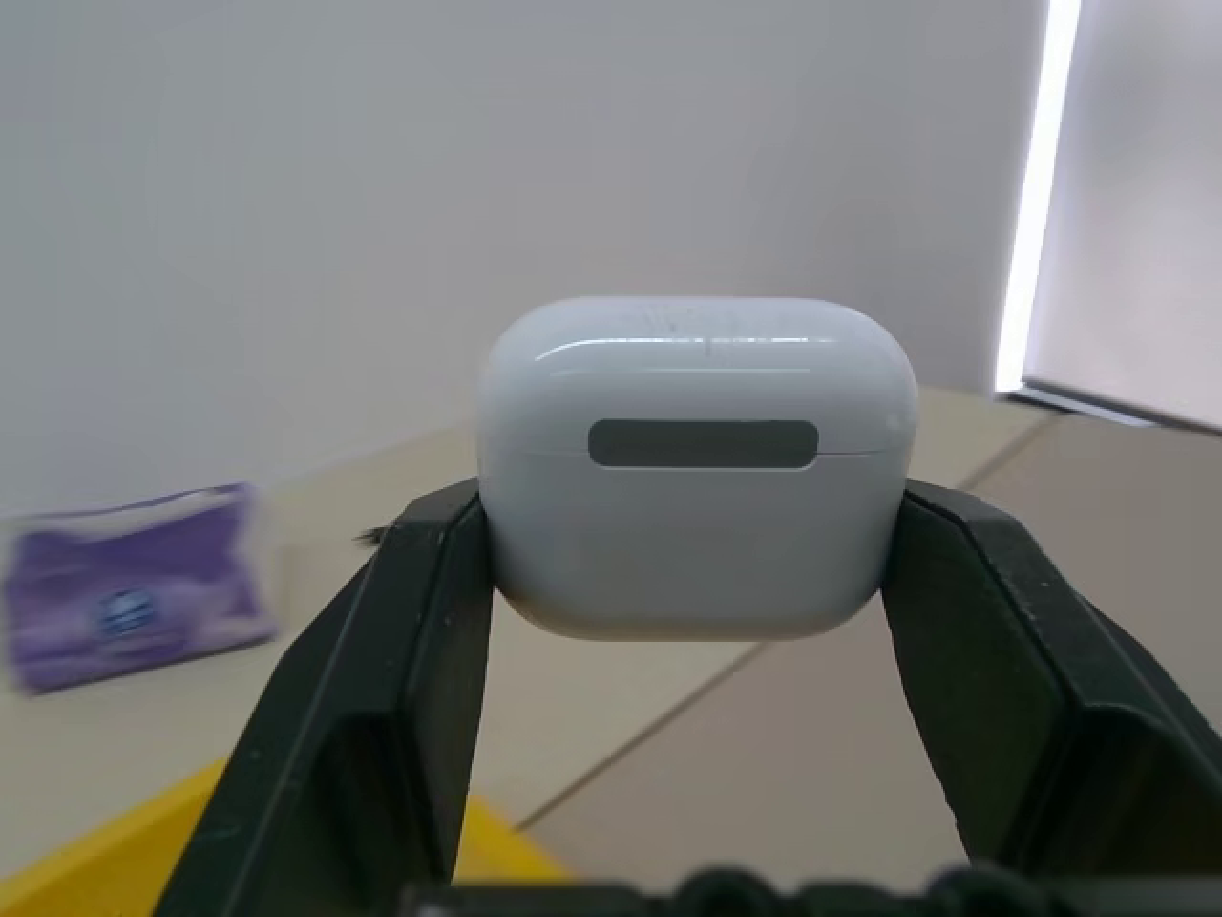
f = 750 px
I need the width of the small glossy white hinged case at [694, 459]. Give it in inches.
Close to 1.9 inches.
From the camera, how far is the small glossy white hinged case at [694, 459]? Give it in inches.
The camera is 3.3 inches from the small glossy white hinged case at [694, 459].
